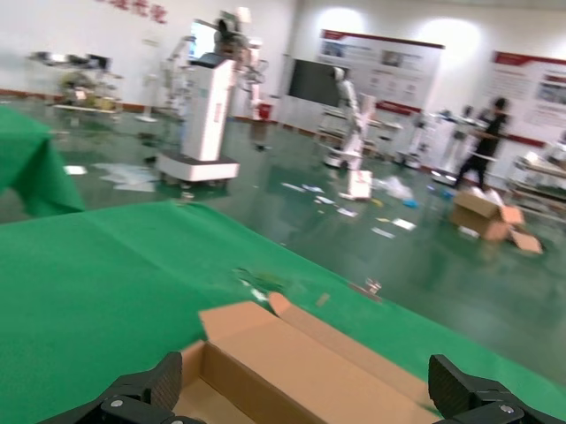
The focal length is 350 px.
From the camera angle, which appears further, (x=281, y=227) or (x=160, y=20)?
(x=160, y=20)

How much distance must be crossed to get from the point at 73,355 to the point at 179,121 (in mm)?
5392

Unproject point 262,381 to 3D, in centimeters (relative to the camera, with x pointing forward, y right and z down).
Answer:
(37.2, -2.4, 18.0)

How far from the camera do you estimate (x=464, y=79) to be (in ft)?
17.80

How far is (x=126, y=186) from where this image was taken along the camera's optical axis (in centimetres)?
276.0

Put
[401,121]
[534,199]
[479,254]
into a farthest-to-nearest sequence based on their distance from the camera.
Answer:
[401,121] → [534,199] → [479,254]

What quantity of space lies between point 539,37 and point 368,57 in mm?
2465

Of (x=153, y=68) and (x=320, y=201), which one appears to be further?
(x=153, y=68)

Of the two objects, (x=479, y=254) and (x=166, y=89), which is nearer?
(x=479, y=254)

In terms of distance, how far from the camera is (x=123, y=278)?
1.822 ft

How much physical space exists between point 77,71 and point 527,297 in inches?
216.32

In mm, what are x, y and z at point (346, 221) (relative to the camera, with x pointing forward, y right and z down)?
(3258, 575, 66)

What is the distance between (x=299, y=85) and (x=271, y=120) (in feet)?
2.97

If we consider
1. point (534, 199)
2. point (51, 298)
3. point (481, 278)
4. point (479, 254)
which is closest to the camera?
point (51, 298)

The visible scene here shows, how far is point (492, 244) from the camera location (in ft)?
11.71

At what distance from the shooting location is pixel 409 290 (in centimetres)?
232.7

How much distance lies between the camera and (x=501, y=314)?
2.29m

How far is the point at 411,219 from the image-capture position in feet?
12.07

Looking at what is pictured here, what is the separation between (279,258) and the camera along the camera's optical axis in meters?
0.75

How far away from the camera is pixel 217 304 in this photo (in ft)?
1.82

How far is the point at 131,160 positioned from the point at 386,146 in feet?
13.79

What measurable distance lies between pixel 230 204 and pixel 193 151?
0.55 meters

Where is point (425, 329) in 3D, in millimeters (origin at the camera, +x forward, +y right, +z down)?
(623, 255, 209)
